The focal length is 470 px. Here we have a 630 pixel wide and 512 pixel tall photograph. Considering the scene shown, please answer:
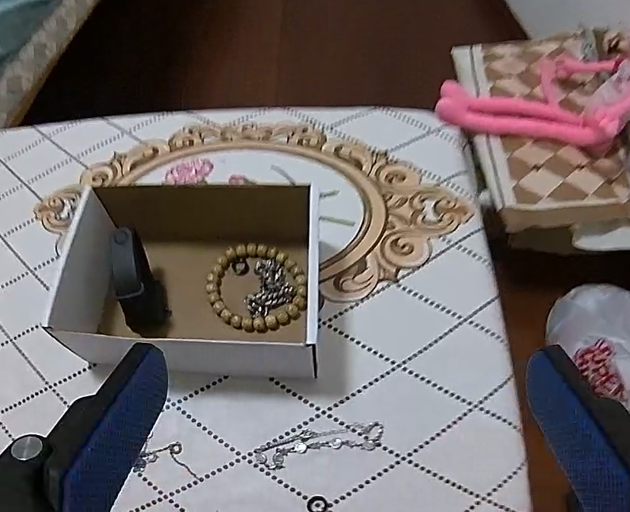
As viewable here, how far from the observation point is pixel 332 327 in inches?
13.55

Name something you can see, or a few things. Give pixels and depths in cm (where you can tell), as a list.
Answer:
- thinner chain (167, 456)
- black wristband (137, 284): 31.2 cm
- table (411, 311): 34.8 cm
- pink plush toy (563, 97): 79.3 cm
- open white cardboard box (190, 356): 28.9 cm
- silver chain (319, 444)

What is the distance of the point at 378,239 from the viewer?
15.12 inches

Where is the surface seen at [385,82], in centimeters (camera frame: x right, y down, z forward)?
(18.3, -45.5, 116.9)

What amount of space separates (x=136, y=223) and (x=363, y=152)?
8.52 inches

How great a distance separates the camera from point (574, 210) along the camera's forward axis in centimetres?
66.5

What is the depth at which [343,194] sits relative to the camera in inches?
16.10

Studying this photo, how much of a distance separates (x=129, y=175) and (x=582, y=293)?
2.395 feet

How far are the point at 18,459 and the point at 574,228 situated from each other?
0.76 metres

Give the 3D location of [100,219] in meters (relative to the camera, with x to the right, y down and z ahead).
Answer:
(-0.170, -0.026, 0.345)

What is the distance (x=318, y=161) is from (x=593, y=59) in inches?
28.83

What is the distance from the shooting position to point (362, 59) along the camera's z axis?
1225 mm

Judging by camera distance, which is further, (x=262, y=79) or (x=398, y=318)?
(x=262, y=79)

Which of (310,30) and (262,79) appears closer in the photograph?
(262,79)

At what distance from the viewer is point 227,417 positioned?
0.31 meters

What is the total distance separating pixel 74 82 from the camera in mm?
1206

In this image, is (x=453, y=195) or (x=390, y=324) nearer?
(x=390, y=324)

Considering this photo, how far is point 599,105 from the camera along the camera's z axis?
67.8 cm
